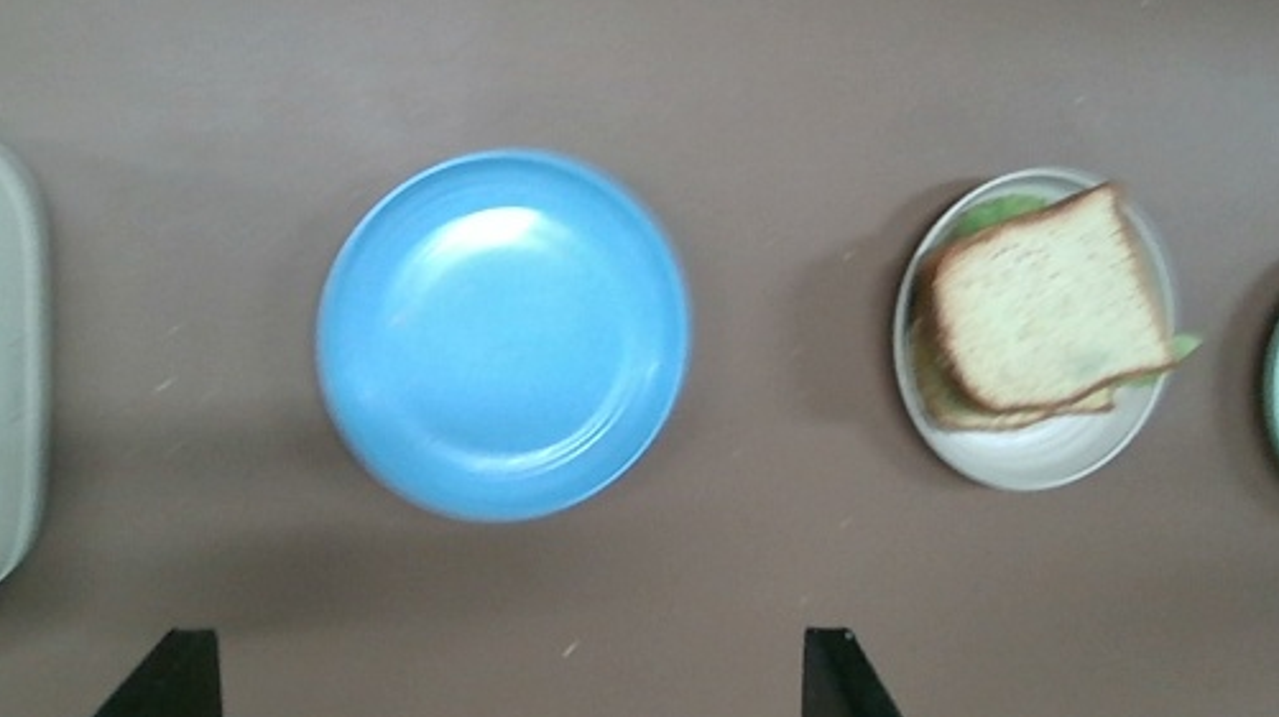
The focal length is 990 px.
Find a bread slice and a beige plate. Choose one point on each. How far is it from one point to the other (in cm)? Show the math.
Bread slice: pixel (1042, 310), depth ~ 56.0 cm
Beige plate: pixel (1060, 450), depth ~ 63.6 cm
Offset in the image plane ~ 10.5 cm
Depth offset = 63.6 - 56.0 = 7.6 cm
Straight-line distance = sqrt(offset in the image plane**2 + depth offset**2) = sqrt(10.5**2 + 7.6**2) = 13.0 cm
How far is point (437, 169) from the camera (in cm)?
51.7
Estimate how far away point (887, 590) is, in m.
0.62
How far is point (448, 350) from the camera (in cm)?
54.0
